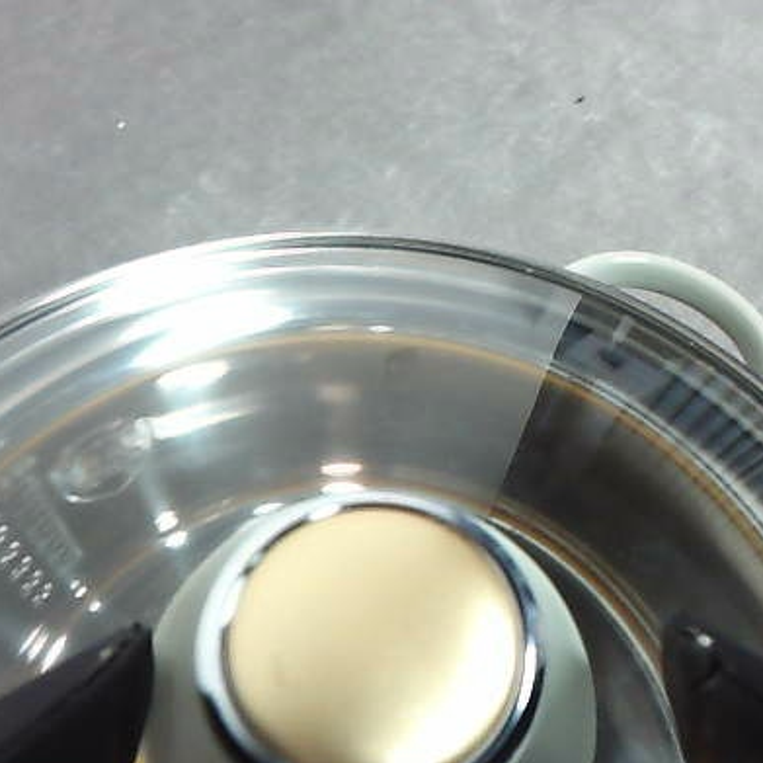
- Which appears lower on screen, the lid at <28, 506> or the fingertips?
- In the frame, the fingertips appear lower than the lid at <28, 506>.
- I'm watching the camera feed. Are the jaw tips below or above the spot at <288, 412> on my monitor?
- In the image, the jaw tips are below the spot at <288, 412>.
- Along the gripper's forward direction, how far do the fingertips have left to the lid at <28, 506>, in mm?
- 74 millimetres or so.
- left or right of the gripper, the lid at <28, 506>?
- From what I can see, left.
